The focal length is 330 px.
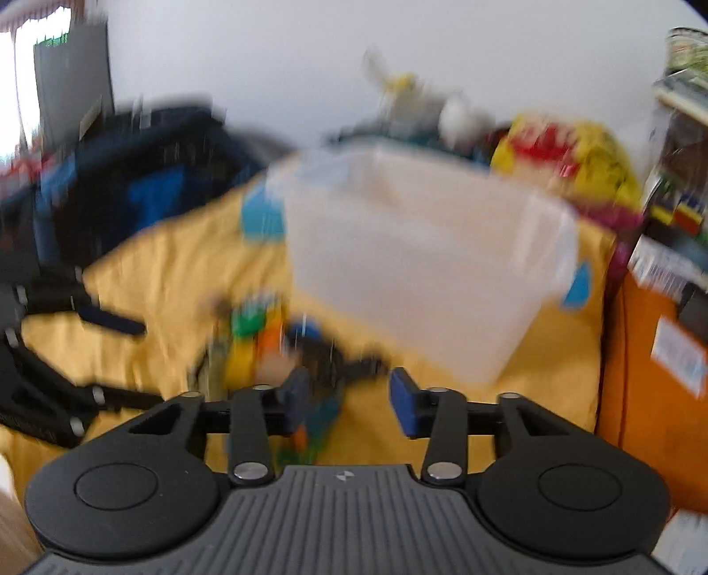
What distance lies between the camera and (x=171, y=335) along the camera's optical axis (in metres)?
0.312

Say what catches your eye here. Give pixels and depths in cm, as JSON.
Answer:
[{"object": "bin", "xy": [421, 266], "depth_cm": 23.0}]

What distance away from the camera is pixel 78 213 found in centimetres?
47.3

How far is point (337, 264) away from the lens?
0.953 feet

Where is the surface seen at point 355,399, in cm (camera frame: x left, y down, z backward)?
(-0.4, 8.5, -27.1)

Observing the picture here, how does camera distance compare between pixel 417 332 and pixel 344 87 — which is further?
pixel 344 87

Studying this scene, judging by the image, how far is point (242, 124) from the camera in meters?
1.003

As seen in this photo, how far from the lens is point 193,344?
0.306m

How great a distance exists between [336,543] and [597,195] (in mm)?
484

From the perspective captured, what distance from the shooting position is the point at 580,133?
363 mm

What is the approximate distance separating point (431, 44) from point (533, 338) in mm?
644

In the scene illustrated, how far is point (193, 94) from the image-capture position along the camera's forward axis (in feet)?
3.407

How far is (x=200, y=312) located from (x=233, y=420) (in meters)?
0.295

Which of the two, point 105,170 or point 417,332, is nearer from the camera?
point 417,332

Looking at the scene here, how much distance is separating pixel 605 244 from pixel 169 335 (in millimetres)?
497

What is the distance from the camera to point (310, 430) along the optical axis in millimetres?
229

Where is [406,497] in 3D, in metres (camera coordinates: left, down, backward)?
(-0.010, 0.034, -0.049)

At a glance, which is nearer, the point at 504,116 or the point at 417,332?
the point at 417,332
